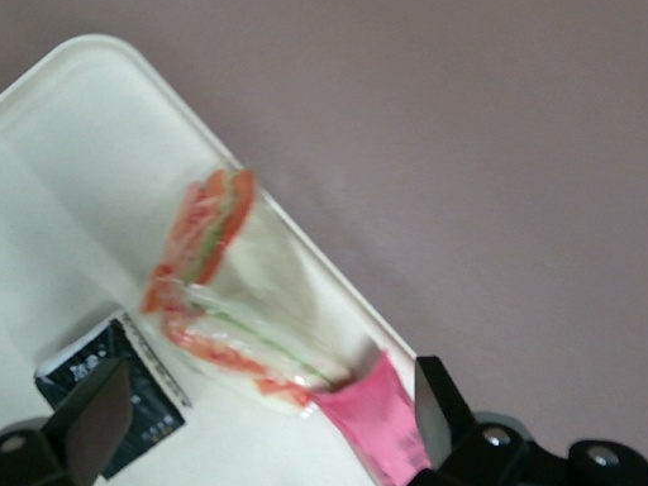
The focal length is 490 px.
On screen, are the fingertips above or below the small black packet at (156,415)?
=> In the 2D image, the fingertips are above the small black packet at (156,415).
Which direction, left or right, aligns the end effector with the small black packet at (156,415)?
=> From what I can see, left.
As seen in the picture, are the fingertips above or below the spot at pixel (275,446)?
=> The fingertips appear above the spot at pixel (275,446) in the picture.
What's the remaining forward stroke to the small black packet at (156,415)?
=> 101 mm ahead.
